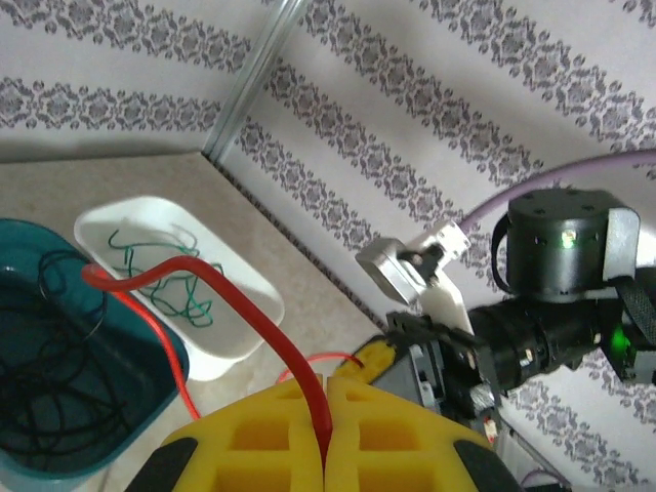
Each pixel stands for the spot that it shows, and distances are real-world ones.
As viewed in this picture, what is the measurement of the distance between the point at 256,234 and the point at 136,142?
0.866 ft

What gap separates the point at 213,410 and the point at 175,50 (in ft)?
1.765

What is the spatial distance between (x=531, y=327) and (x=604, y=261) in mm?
60

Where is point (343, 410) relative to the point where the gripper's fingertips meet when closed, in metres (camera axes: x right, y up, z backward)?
(0.003, 0.005, 0.020)

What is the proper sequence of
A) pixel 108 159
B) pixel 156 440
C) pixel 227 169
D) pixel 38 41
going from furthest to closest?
pixel 227 169
pixel 108 159
pixel 38 41
pixel 156 440

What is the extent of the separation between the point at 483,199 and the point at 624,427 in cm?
43.0

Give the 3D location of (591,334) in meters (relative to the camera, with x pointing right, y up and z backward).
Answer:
(0.186, -0.059, -0.274)

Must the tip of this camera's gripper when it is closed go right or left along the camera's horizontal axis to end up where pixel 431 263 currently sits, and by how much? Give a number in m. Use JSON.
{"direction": "right", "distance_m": 0.067}

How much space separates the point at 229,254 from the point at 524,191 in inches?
14.91

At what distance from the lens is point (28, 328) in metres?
0.382

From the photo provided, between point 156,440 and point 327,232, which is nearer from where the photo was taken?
point 156,440

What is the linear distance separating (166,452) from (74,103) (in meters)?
0.645

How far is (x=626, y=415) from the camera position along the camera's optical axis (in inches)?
25.02

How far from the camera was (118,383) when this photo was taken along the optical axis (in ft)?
1.288

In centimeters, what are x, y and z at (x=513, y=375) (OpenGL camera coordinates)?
(12.5, -8.2, -26.1)

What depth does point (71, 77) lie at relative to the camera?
0.534 meters

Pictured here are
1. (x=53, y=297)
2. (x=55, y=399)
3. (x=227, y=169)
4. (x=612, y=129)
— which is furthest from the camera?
(x=227, y=169)

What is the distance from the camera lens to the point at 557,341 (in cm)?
26.7

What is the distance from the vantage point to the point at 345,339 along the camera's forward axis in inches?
25.58

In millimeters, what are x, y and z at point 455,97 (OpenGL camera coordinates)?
(215, 243, -642)

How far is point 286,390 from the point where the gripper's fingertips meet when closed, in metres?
0.015

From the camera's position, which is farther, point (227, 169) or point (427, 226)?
point (227, 169)

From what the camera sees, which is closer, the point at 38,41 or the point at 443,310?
the point at 443,310

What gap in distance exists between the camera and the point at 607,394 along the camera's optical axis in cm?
64.1

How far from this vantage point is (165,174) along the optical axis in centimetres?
69.9

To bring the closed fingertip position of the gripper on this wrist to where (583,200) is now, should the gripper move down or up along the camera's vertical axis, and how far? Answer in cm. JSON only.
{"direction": "up", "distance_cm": 6.5}

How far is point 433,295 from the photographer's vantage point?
25.8 centimetres
